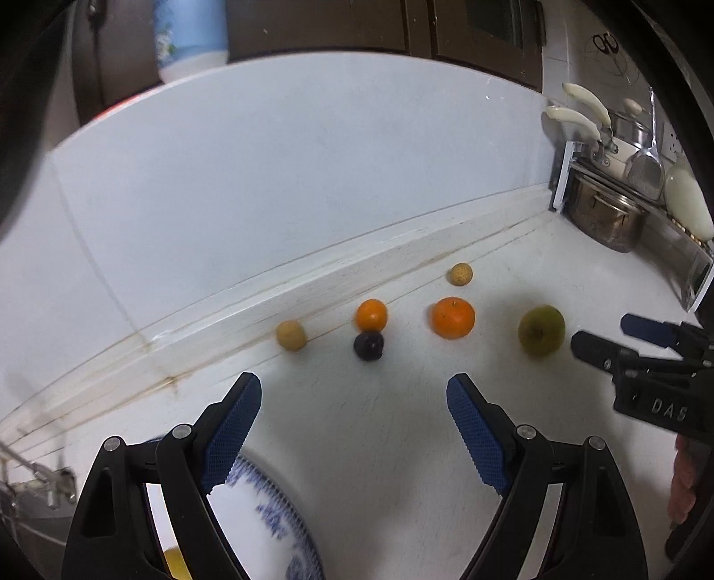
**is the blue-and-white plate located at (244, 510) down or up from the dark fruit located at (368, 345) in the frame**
Down.

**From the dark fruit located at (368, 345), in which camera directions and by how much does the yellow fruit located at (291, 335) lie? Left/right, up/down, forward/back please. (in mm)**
Left: 68 mm / up: 7 mm / forward: 12 mm.

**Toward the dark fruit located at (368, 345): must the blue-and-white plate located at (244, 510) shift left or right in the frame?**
Right.

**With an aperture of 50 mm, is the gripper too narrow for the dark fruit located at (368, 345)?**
No.

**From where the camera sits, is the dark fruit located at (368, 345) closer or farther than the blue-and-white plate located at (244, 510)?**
Farther.

